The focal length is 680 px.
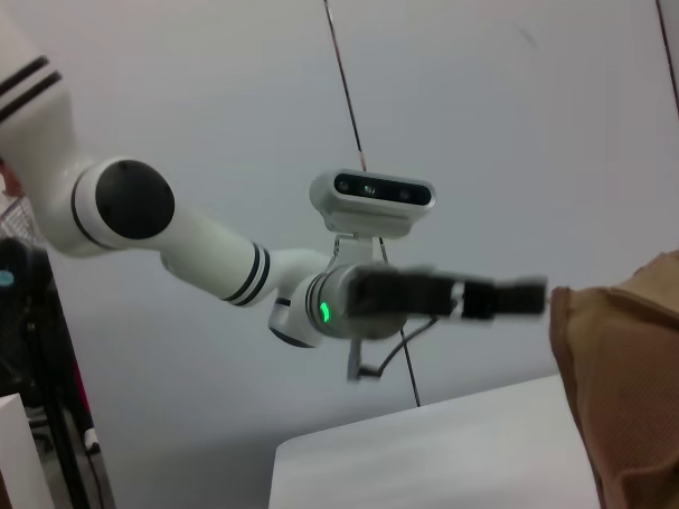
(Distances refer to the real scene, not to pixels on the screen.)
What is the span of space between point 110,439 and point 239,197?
1.151 feet

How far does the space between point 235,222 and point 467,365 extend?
0.354m

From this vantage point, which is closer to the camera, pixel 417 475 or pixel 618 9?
pixel 417 475

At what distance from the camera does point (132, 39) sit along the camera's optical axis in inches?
32.92

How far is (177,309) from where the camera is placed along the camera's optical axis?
34.00 inches

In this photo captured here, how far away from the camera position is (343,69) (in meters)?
0.850

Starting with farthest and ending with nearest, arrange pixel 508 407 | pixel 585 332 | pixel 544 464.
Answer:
pixel 508 407 > pixel 544 464 > pixel 585 332

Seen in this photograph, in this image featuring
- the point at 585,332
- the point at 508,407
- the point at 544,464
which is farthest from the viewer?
the point at 508,407

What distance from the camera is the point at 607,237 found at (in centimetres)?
87.8

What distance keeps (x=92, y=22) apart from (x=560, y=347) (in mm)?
732

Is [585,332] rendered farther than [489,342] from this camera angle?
No

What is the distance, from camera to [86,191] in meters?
0.490

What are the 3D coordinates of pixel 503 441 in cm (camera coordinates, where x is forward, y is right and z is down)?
(70.9, 17.1, 19.4)

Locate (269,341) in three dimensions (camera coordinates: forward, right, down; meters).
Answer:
(0.872, -0.091, 0.112)

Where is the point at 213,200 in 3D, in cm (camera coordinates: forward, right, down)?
(85.5, -15.9, -6.8)

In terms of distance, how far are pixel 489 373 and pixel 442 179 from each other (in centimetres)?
26.1

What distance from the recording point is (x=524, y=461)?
0.652 meters

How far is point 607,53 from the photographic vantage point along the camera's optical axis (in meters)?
0.861

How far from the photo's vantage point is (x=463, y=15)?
2.788 ft

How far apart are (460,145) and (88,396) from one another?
569mm

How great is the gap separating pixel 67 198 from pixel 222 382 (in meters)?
0.430

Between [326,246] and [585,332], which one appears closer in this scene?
[585,332]

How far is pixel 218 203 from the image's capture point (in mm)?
856
